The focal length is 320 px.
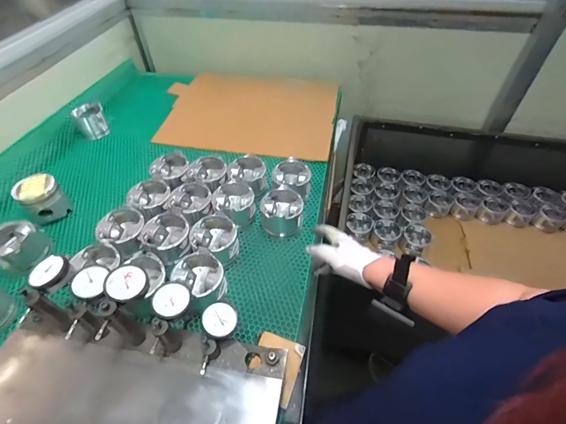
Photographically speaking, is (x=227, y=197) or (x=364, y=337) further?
(x=364, y=337)

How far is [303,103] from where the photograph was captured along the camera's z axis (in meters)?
1.254

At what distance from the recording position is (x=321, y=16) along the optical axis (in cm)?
151.8

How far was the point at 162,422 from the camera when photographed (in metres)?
0.419

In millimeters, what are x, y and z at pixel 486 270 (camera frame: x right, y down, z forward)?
(987, 286, 1550)

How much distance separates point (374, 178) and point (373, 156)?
0.704 feet

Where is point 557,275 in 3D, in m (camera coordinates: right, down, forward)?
(1.292, 0.299, 1.502)

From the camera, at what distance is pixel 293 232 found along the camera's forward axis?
0.810 m

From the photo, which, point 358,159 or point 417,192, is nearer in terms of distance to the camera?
point 417,192

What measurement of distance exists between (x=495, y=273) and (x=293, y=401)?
1.424 meters

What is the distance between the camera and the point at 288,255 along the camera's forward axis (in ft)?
2.521

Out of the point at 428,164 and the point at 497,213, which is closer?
the point at 497,213

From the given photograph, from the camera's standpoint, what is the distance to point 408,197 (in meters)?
1.496

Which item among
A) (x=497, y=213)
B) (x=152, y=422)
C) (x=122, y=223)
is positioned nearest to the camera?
(x=152, y=422)

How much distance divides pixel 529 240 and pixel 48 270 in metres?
1.811

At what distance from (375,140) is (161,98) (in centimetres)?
105.7

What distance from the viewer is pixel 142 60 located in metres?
1.580

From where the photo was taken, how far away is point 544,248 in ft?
4.869

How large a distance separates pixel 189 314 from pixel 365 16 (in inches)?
55.44

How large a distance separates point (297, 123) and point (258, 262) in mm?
772

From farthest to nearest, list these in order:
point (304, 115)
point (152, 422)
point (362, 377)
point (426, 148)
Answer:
point (426, 148) > point (304, 115) > point (362, 377) > point (152, 422)

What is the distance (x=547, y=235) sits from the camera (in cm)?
146.1

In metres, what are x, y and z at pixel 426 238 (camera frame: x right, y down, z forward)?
(0.585, 0.107, 1.307)
